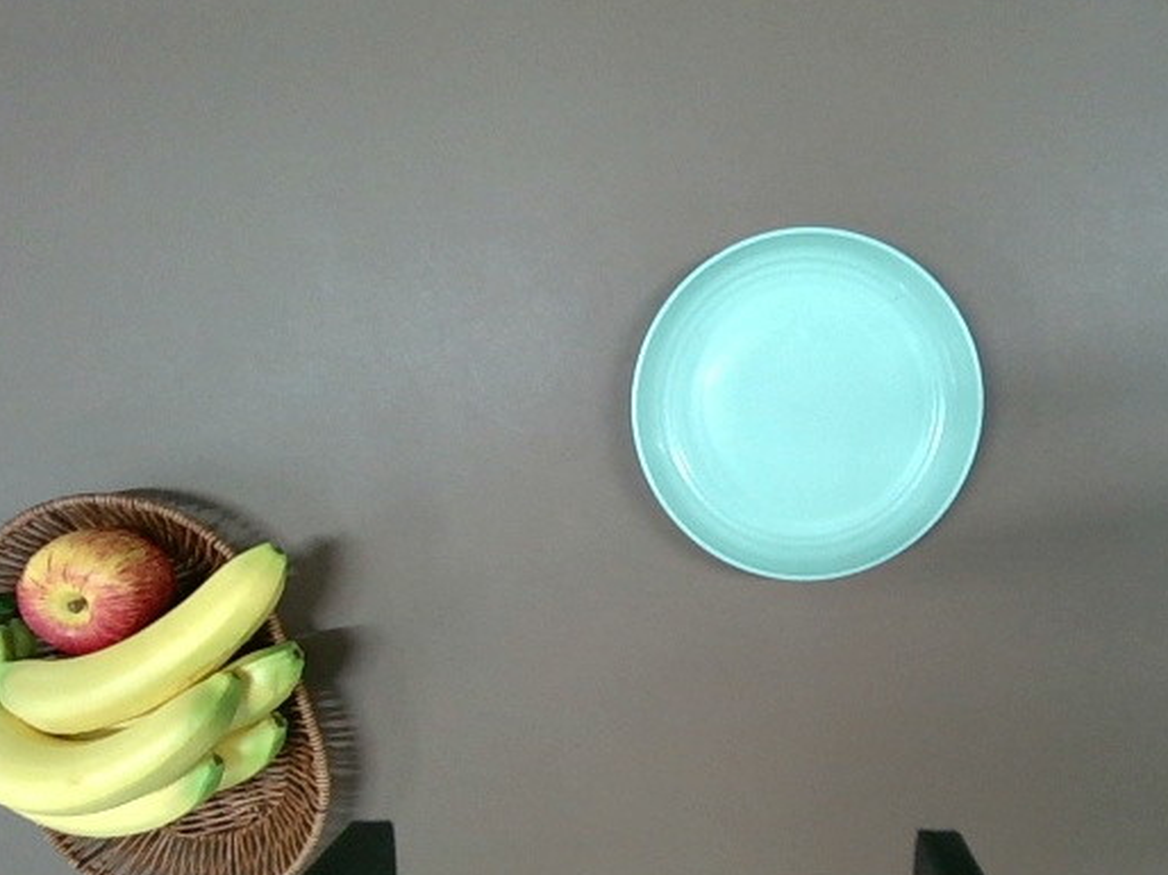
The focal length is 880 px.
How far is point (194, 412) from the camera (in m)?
0.539
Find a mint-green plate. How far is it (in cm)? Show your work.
Pixel: (807, 376)
Edge pixels: (632, 403), (982, 403)
Apparent span = 982 - 632 = 350 px
Real span ≈ 19.9 cm
Depth = focal length * real span / apparent span = 880 * 19.9 / 350 = 50.0 cm
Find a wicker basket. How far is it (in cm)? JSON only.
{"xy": [253, 837], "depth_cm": 58.2}
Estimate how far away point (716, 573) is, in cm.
54.8
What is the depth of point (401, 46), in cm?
49.3
